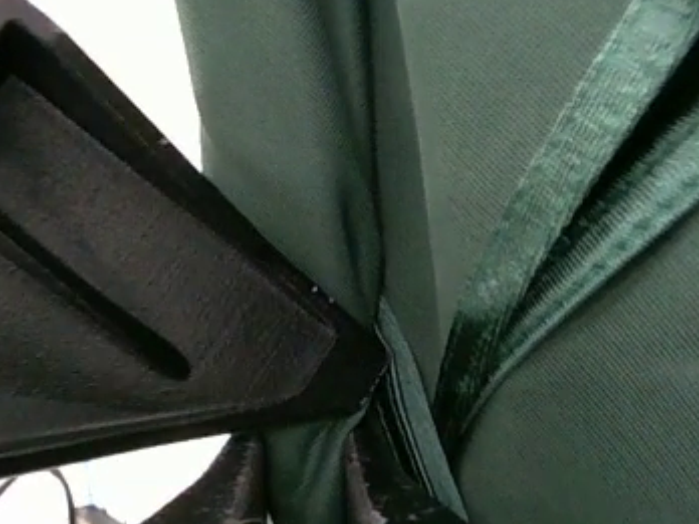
Query: How far away from the viewer does the spot at (238, 171) sit? Use a full sentence.
Result: The spot at (238, 171) has a depth from the camera of 12.5 cm.
Query: How far away from the viewer does the spot at (535, 185) sit? Use a full sentence.
Result: The spot at (535, 185) has a depth from the camera of 10.4 cm.
Query: How far away from the viewer does the spot at (77, 213) sit? Use a full sentence.
Result: The spot at (77, 213) has a depth from the camera of 11.0 cm.
Query: How far away from the viewer does the spot at (507, 133) sit? Use a full sentence.
Result: The spot at (507, 133) has a depth from the camera of 10.8 cm.
Query: How far away from the viewer does the spot at (645, 225) sit? Use a full sentence.
Result: The spot at (645, 225) has a depth from the camera of 9.2 cm.
Query: How far away from the viewer does the spot at (633, 344) sit? Use a full sentence.
Result: The spot at (633, 344) has a depth from the camera of 9.6 cm.
Query: please estimate depth for the spot at (31, 266)
Use a full sentence.
Result: From the lens, the spot at (31, 266) is about 10.5 cm away.
